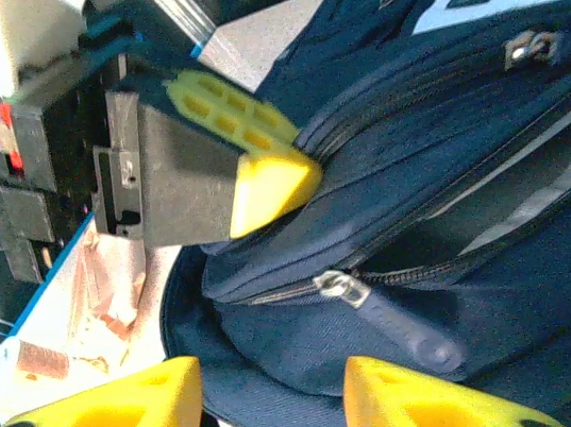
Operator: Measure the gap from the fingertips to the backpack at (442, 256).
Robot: Approx. 2.5 in.
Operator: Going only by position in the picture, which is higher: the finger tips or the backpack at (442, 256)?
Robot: The backpack at (442, 256).
